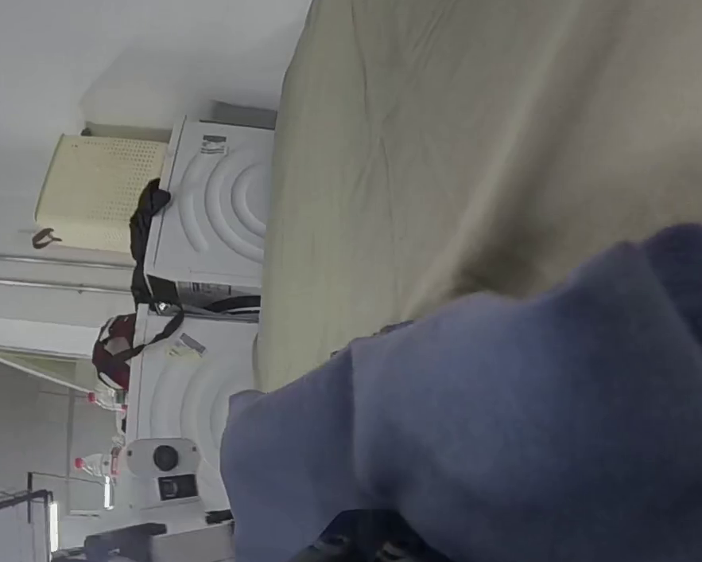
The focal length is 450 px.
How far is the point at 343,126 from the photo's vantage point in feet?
1.120

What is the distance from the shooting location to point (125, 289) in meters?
1.918

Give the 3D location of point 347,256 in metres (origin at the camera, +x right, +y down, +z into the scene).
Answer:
(-0.002, -0.015, 0.285)

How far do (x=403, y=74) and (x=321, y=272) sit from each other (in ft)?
0.618

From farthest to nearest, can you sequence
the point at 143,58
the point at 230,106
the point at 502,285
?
the point at 230,106 > the point at 143,58 > the point at 502,285

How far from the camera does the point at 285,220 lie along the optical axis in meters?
0.715

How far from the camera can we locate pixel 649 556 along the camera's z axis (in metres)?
0.047

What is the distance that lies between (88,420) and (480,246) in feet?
11.863

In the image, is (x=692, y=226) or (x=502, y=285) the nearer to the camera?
(x=692, y=226)

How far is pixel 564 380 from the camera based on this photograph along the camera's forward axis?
64 millimetres

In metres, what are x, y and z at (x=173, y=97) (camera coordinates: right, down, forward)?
(-0.617, -0.642, 1.427)

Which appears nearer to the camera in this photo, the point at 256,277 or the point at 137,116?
the point at 256,277

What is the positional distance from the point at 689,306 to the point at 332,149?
0.348 metres

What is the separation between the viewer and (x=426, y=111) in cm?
18.0

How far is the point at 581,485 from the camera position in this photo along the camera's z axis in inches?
2.29

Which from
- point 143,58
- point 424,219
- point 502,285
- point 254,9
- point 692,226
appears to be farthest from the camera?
point 143,58

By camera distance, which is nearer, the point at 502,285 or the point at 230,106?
the point at 502,285

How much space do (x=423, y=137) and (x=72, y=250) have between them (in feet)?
7.093

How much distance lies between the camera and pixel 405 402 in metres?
0.095

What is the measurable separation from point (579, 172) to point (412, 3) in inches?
6.85

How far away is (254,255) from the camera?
4.113 ft

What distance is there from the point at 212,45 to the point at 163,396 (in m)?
1.011

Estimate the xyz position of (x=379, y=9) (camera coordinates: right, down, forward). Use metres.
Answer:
(0.017, -0.187, 0.276)
